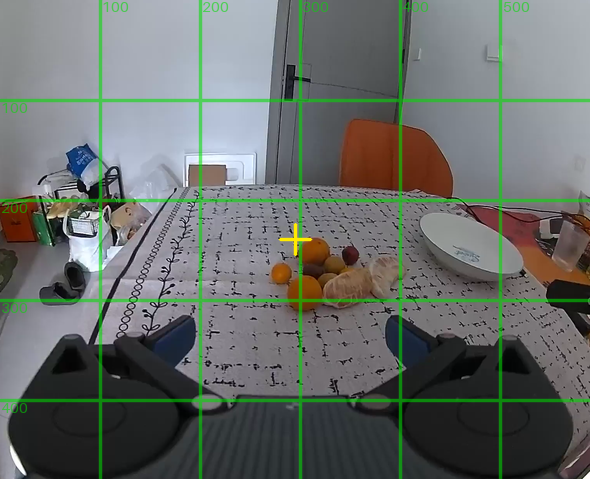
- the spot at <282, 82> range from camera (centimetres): 158.5
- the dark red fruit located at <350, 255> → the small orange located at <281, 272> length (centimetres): 10.6
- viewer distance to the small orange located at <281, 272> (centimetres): 34.5
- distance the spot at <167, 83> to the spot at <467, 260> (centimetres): 180.4
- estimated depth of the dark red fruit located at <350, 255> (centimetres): 39.4
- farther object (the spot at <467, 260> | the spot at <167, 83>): spot at <167, 83>
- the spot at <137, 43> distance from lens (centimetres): 128.6
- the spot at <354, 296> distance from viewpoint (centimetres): 32.0
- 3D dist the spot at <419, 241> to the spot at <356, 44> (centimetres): 163.7
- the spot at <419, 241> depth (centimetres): 48.0
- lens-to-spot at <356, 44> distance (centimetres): 151.3
